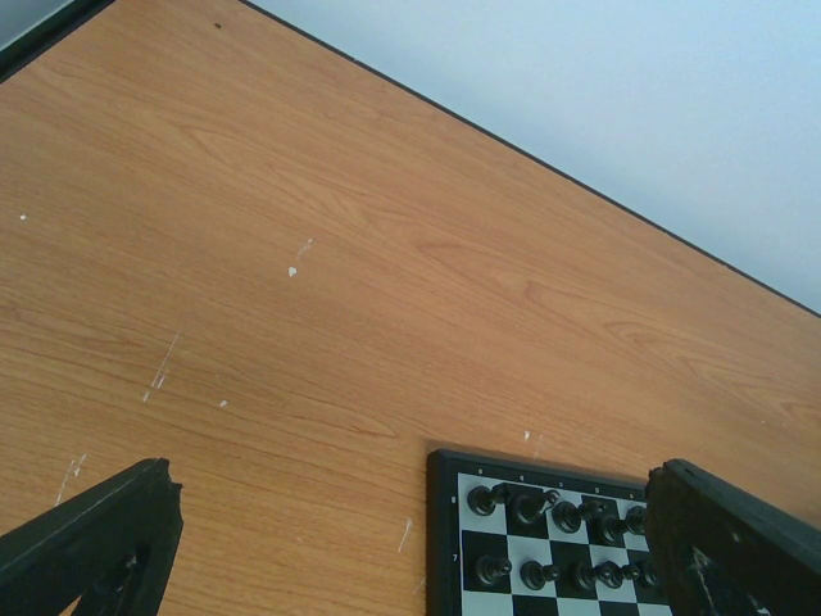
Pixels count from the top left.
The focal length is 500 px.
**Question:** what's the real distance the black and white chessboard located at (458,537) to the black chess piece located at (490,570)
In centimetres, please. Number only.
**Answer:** 2.4

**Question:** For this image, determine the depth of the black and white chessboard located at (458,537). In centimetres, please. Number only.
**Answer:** 28.7

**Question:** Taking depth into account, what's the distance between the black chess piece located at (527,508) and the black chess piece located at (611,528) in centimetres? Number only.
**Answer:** 6.7

